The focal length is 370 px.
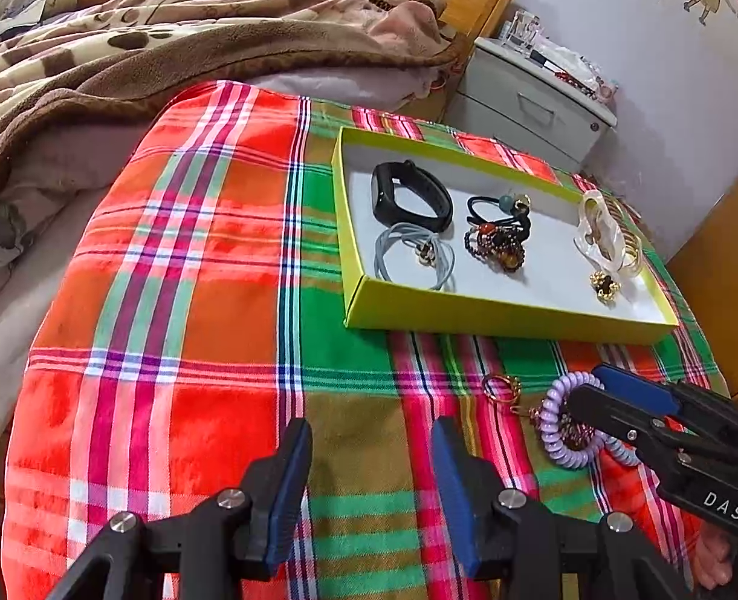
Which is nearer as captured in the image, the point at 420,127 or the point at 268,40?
the point at 420,127

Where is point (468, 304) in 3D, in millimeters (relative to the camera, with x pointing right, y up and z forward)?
(45, -2, 165)

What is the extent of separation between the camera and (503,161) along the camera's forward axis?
0.350 m

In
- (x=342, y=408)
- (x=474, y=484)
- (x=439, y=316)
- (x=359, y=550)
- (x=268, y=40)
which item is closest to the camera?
(x=474, y=484)

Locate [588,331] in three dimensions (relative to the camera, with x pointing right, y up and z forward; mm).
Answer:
(139, -18, 206)

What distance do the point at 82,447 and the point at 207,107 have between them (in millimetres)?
283

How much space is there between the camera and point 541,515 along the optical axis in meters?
0.066

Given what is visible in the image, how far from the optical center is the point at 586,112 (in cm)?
71.0

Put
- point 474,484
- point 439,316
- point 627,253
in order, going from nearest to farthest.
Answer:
1. point 474,484
2. point 439,316
3. point 627,253

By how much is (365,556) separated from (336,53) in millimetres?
597

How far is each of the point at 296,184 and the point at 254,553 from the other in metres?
0.215

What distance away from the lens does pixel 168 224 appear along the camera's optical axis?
18.0cm

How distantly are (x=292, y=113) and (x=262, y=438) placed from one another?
0.874 feet

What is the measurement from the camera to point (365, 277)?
0.150 metres

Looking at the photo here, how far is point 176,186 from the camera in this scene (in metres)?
0.198

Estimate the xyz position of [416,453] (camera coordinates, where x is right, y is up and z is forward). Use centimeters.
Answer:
(2.0, -6.2, 14.2)

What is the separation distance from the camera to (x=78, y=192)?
292 mm

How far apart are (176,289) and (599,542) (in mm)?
183

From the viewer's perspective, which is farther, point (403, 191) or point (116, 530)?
point (403, 191)

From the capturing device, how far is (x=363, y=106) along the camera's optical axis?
0.559 meters

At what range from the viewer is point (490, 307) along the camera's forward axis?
6.66 inches

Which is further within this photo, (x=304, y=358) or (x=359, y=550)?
(x=304, y=358)

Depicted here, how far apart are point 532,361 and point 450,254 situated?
0.082 m
